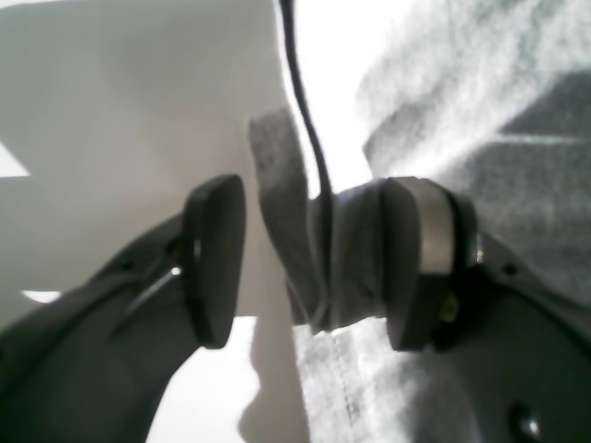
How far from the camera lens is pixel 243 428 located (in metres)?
0.142

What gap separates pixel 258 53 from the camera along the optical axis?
0.476 ft

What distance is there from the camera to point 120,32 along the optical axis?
15.2 cm

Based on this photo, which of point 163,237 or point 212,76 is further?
point 212,76

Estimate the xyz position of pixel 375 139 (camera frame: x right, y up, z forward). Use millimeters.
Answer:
(24, 24, 120)

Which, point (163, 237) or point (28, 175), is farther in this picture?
point (28, 175)

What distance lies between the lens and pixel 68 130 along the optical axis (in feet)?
0.515

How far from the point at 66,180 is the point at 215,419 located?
0.105 m

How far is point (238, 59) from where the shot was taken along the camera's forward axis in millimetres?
147

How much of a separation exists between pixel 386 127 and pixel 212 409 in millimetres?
114

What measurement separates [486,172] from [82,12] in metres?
0.153

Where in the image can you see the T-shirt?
[580,185]

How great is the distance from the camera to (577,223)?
10.8cm

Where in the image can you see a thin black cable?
[296, 73]

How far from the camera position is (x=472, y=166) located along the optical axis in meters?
0.114

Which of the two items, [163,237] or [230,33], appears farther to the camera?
[230,33]

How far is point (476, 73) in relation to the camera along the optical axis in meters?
0.118

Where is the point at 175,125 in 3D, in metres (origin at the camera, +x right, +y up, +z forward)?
(-0.044, 0.035, 0.152)
